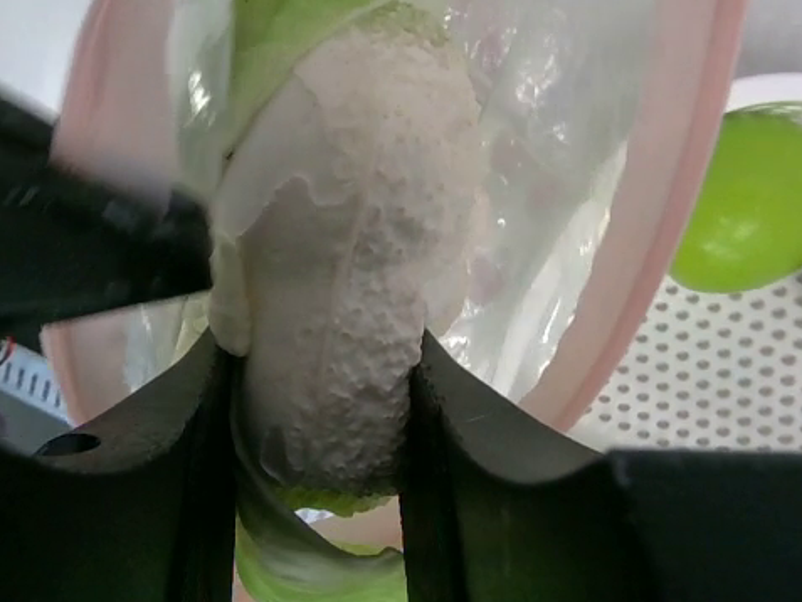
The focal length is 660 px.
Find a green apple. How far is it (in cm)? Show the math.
Pixel: (770, 202)
Edges: (740, 290), (799, 125)
Apparent size = √((799 − 740)² + (290 − 125)²) = 175 px
Actual size ≈ 7.2 cm
Depth = focal length × actual size / apparent size = 660 × 7.2 / 175 = 27.2 cm
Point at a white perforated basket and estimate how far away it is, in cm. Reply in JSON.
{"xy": [747, 370], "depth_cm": 35.7}
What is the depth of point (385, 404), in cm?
11.2
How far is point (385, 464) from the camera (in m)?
0.113
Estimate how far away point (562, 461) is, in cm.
7.4
